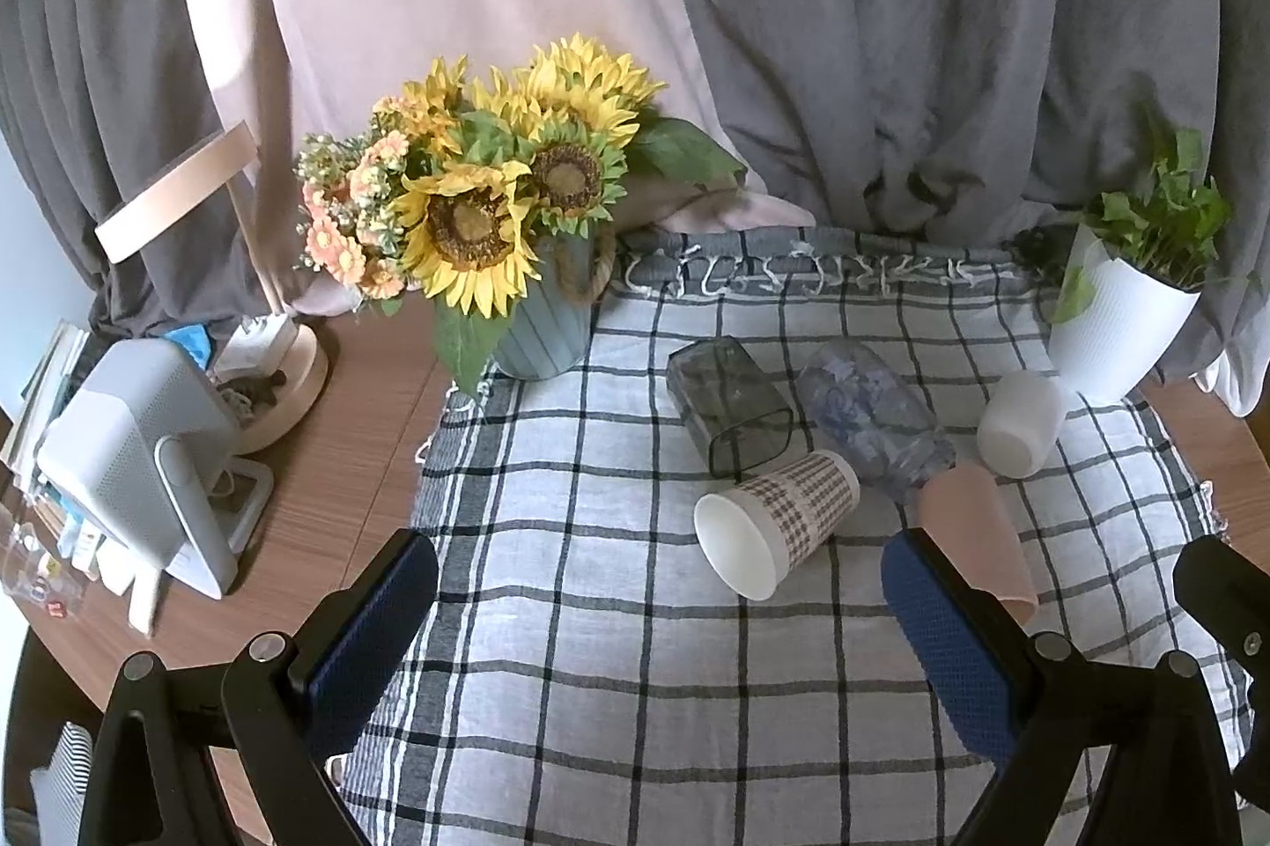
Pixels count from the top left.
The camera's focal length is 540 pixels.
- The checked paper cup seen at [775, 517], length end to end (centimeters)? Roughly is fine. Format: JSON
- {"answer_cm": 11}
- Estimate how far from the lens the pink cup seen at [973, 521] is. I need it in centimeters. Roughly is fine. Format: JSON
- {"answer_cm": 28}
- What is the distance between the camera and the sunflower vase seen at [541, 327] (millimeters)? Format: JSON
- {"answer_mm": 430}
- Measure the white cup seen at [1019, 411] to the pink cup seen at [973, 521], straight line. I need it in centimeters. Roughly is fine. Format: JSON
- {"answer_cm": 11}
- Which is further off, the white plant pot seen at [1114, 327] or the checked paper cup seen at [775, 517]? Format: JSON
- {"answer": "white plant pot"}
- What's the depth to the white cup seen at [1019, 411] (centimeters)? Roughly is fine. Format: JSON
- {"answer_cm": 34}
